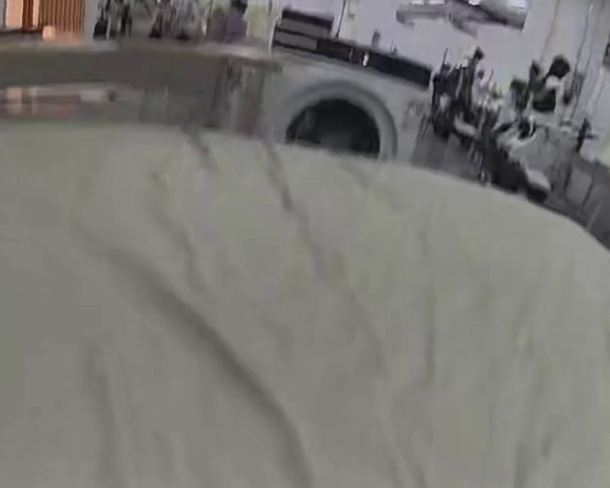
Question: Tell me how far into the scene the spot at column 201, row 338 sits, measured from the camera.
Answer: 13.2 inches.

Question: What's the distance from my viewpoint to the spot at column 231, row 250?
Answer: 18.6 inches.

Question: I'd like the distance from the camera to the spot at column 381, row 53.
Answer: 59.1 inches.

Question: I'd like to know the distance between the spot at column 481, row 470 and the spot at column 510, row 389.
Answer: 5.1 inches.

Question: How far away from the viewer does the spot at column 96, row 80 sit?
Answer: 38.6 inches.

